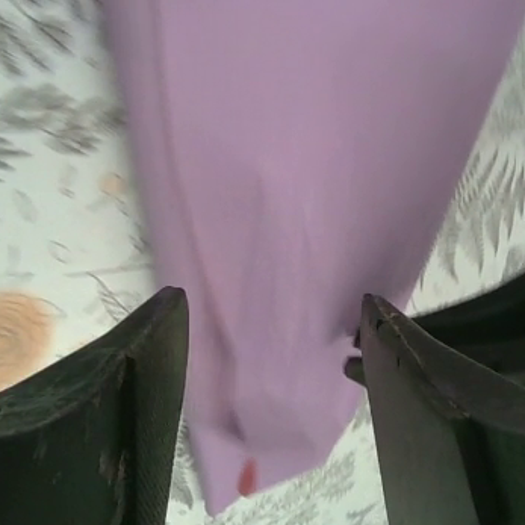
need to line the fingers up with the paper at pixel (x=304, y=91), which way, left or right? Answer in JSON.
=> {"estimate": "right"}
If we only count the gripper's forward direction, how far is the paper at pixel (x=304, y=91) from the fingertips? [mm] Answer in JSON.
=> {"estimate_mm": 139}
